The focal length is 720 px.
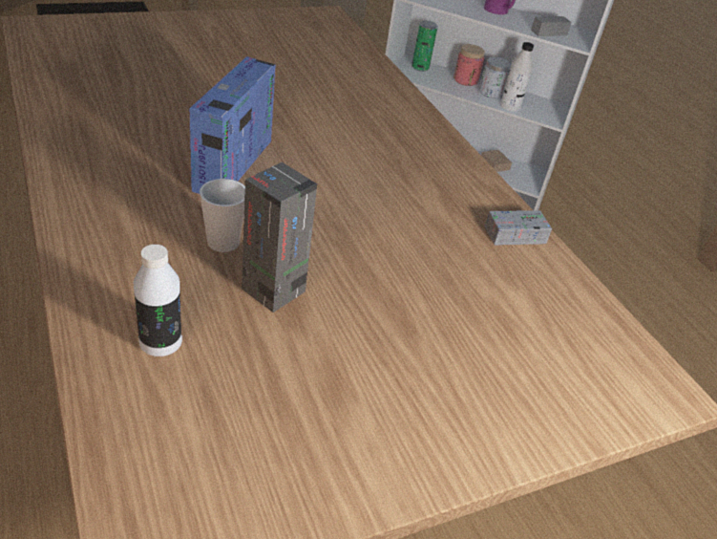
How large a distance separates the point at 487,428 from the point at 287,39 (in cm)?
115.2

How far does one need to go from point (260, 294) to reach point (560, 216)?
79.84 inches

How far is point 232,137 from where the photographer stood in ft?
3.811

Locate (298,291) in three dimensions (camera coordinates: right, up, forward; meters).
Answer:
(-0.087, -0.031, 1.040)

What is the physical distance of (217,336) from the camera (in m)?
0.969

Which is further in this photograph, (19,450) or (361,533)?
(19,450)

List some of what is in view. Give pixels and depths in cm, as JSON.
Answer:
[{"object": "cup", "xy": [222, 217], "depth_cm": 104.8}, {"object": "box", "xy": [232, 123], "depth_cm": 114.5}, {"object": "bottle", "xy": [158, 303], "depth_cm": 87.0}]

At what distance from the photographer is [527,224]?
1.205 m

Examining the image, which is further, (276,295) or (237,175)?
(237,175)

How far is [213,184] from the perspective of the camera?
107.9 centimetres

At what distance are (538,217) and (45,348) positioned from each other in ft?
4.684

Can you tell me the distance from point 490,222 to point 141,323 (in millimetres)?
607

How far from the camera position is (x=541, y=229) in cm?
120.2

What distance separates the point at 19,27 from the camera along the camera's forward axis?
1583 mm

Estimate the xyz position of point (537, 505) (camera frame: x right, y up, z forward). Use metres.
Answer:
(0.449, -0.592, 1.806)

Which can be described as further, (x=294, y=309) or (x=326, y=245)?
(x=326, y=245)

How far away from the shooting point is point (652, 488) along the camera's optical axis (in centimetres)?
188.9

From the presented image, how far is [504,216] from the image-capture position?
121.3 centimetres
